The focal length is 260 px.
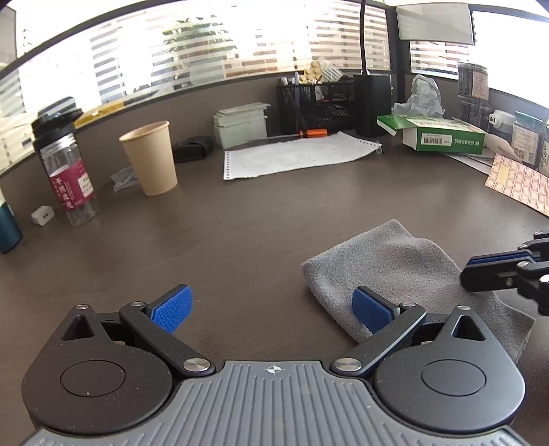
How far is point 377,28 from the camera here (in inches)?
20.07

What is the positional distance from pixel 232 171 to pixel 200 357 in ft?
1.079

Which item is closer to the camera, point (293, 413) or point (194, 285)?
point (293, 413)

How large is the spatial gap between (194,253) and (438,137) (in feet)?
1.266

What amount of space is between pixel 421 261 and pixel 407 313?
4.21 inches

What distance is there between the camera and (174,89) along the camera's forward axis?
42.7 cm

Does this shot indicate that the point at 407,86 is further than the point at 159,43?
Yes

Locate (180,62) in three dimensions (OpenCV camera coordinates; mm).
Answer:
(-186, -328, 404)

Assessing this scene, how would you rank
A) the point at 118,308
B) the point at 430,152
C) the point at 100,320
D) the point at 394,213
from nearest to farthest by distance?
the point at 100,320, the point at 118,308, the point at 394,213, the point at 430,152

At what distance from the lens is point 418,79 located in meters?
0.439

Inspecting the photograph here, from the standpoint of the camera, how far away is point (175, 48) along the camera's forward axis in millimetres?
383

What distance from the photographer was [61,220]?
334 mm

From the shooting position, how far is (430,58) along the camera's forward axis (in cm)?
48.3

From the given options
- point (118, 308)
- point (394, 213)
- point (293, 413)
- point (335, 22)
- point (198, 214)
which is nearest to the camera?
point (293, 413)

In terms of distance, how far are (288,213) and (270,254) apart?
0.061 metres

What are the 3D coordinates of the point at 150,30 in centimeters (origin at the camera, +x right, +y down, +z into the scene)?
(-24.0, -38.4, 33.9)

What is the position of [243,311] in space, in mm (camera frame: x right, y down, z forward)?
(-21, 55, 166)

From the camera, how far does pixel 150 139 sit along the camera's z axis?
0.297 m

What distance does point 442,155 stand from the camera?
34.9cm

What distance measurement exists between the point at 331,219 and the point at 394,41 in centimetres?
67.8

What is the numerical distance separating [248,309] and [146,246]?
14.0cm

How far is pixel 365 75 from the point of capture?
380 mm

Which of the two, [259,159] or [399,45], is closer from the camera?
[259,159]
